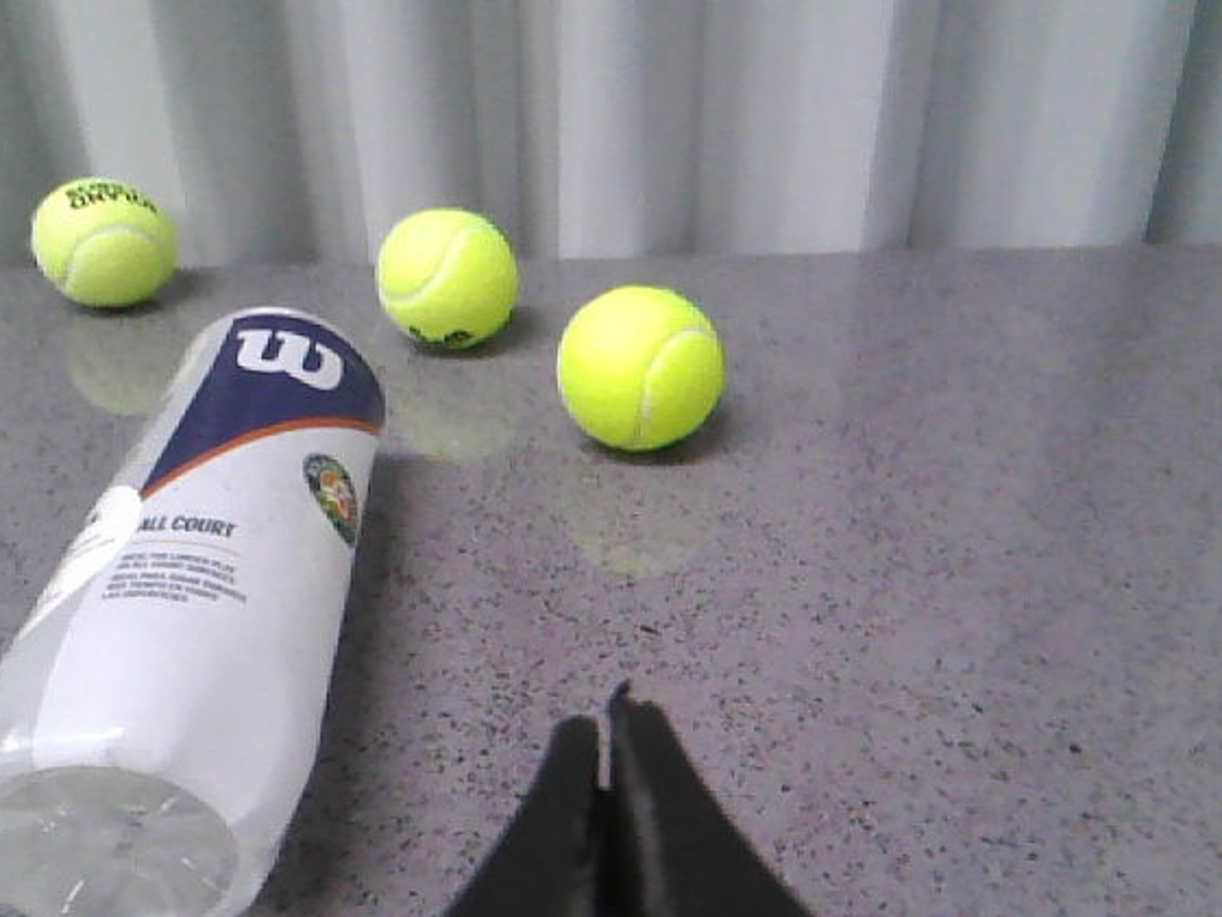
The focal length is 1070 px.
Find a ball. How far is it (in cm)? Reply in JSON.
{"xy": [639, 360], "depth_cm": 41.1}
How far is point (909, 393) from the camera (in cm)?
49.6
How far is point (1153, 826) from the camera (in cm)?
28.0
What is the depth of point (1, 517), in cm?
40.7
